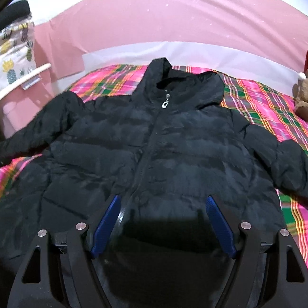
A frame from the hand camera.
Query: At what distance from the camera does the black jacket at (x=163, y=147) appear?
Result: That's 9.9 in.
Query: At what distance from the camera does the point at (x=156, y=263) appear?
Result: That's 4.8 in.
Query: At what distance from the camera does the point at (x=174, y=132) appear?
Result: That's 11.0 in.
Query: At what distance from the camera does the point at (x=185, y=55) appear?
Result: That's 25.8 in.
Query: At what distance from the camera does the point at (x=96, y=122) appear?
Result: That's 11.9 in.
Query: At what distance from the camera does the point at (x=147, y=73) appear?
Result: That's 16.3 in.
